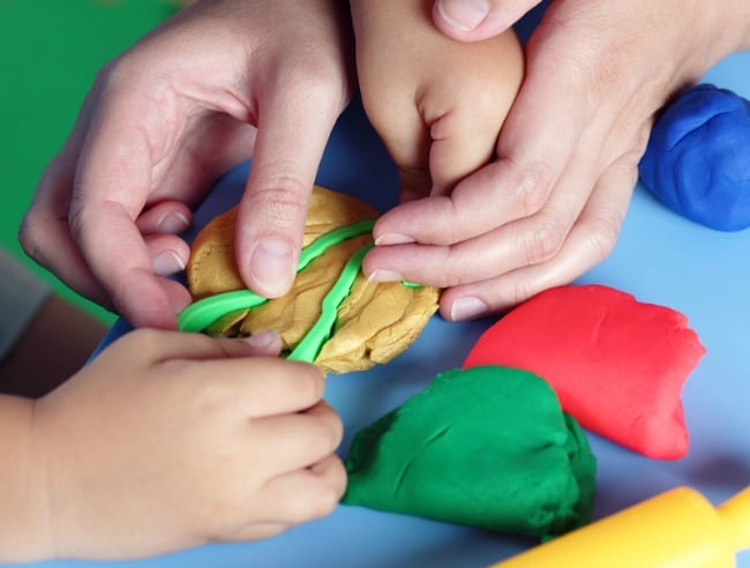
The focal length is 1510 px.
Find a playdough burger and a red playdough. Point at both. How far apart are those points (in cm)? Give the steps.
Playdough burger: at (316, 292), depth ≈ 42.8 cm
Red playdough: at (602, 361), depth ≈ 40.0 cm
Difference in the image plane ≈ 7.9 cm
Depth difference = 42.8 - 40.0 = 2.8 cm
Distance = √(difference in the image plane² + depth difference²) = √(7.9² + 2.8²) = 8.4 cm
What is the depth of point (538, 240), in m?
0.435
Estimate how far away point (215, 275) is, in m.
0.436
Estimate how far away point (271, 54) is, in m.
0.466
